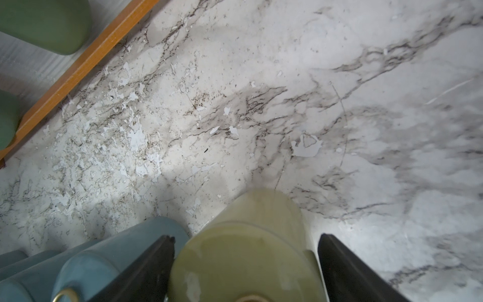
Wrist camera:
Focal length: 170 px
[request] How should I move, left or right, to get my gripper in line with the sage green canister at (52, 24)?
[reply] left
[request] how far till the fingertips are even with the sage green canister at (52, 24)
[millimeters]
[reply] 129 mm
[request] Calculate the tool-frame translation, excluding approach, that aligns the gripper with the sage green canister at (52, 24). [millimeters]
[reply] left: 183 mm; up: 116 mm
